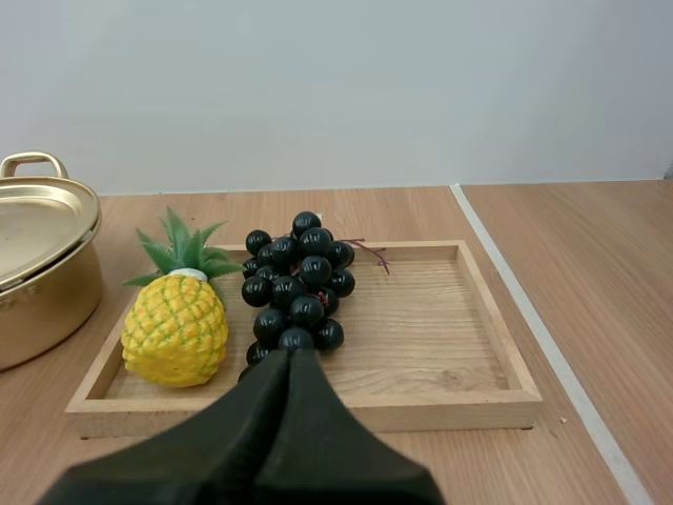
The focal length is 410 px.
Q1. Along the viewing direction, how far away is the spot at (393, 408)?
A1. 0.22 m

Q2. Give the 3D distance separating the spot at (274, 82) and the spot at (393, 408).
A2. 0.33 m

Q3. Taking depth into account, what's the distance between the spot at (393, 265) and the spot at (36, 130)?
A3. 0.41 m

Q4. When you look at this picture and think about how far things are from the camera, which would you say is nearer, the spot at (274, 82) or the spot at (393, 265)?
A4. The spot at (393, 265)

Q5. What depth does the camera see the spot at (530, 470) at?
A5. 0.21 m

Q6. How far does the camera sit from the spot at (36, 130)?
A6. 0.43 m

